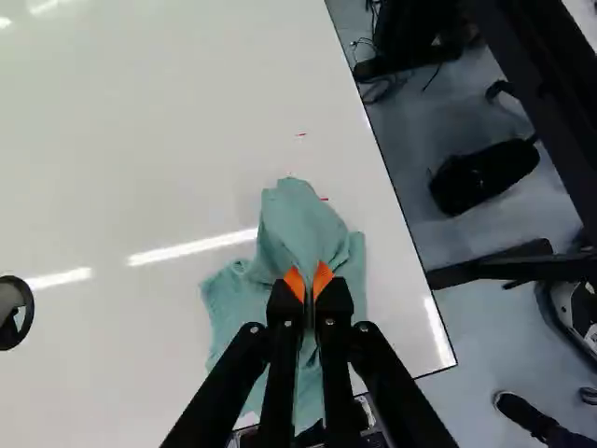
The surface at <363, 317> is at a depth of 239 mm.
The camera is separated from the surface at <209, 205> by 268 mm.
The 3D distance between the surface at <363, 317> and the surface at <370, 283> comes to 39 mm.
The surface at <220, 117> appears at a camera distance of 291 mm.
The real-world distance between the surface at <203, 105> and the surface at <66, 316> is approximately 302 mm.
The surface at <203, 105> is at a depth of 293 mm.
The surface at <220, 117> and the surface at <145, 174> are 120 mm apart.
